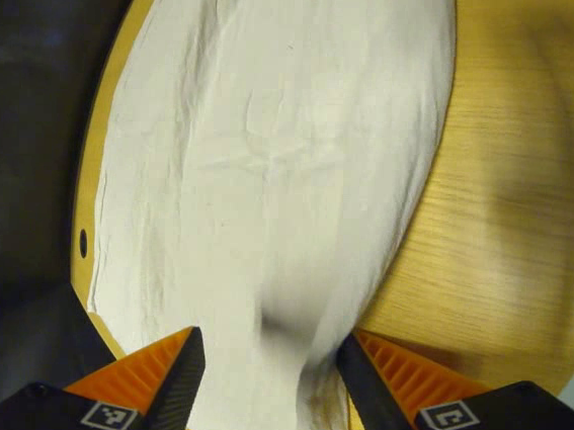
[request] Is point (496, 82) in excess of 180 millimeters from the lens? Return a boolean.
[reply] false
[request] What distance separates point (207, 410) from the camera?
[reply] 215 millimeters
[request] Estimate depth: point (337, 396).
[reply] 139 millimeters
